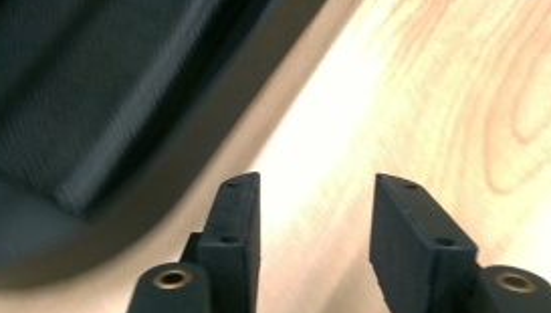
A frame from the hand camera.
Q1. From the viewpoint of this shot, is the ribbed block at pixel x=79, y=73 under 8.4 cm away? Return a boolean.
A1. False

Q2. Would you say the point at x=186, y=154 is behind the point at x=354, y=75, depth-wise, from the camera's view? Return a boolean.
A2. False

Q3. Work out how far the point at x=321, y=166 is from the camera's viewpoint. Report lengths in cm.
A3. 15.7 cm.

Q4. Could you check which is nearer to the camera, the point at x=116, y=211 or the point at x=271, y=79?
A4. The point at x=116, y=211.

Q5. Estimate how far from the lens the point at x=283, y=51 is. Report lengths in cm.
A5. 17.6 cm.

Q6. What's the camera depth reading for the point at x=269, y=29 in cm?
A6. 15.7 cm.

Q7. Could you tell me how far apart the ribbed block at pixel x=79, y=73 and the point at x=271, y=79 really are in cm?
A7. 7.4 cm.

Q8. Straight-line distance, the point at x=283, y=51 to the point at x=116, y=211 in cm?
A8. 9.0 cm.

